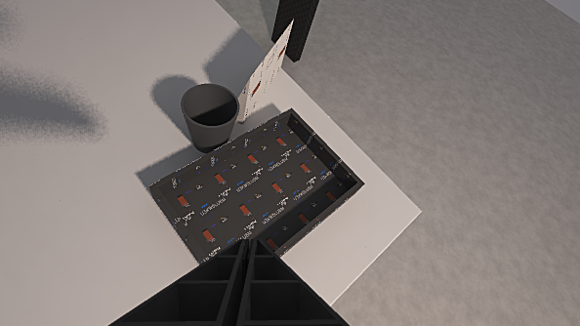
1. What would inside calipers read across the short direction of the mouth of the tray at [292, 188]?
about 14.3 cm
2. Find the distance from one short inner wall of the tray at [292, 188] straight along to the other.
about 21.7 cm
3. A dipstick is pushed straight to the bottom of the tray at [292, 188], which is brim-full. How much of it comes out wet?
about 3.0 cm
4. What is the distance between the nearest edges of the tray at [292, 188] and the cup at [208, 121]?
about 0.6 cm
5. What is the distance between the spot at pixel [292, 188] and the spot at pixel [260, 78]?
about 16.7 cm
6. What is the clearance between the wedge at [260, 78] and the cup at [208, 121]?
about 1.8 cm
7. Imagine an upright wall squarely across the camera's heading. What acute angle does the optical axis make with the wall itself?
about 33 degrees
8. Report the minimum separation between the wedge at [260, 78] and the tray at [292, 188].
about 3.3 cm
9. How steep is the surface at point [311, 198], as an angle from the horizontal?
about 0 degrees
